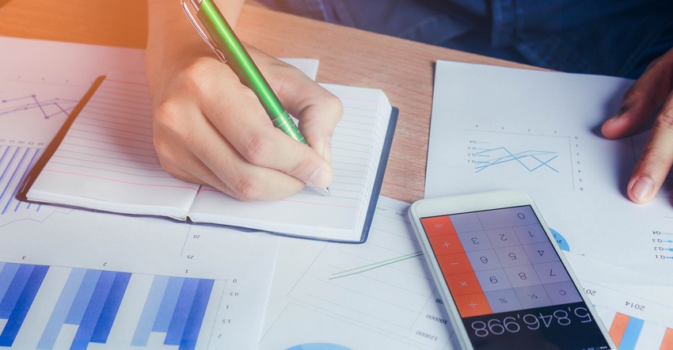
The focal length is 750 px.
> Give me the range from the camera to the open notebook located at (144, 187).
447 mm
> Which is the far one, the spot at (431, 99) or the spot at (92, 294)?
the spot at (431, 99)
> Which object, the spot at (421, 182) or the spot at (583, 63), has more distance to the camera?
the spot at (583, 63)
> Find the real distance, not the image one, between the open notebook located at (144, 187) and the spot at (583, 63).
355 mm
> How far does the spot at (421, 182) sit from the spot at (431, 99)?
81 mm
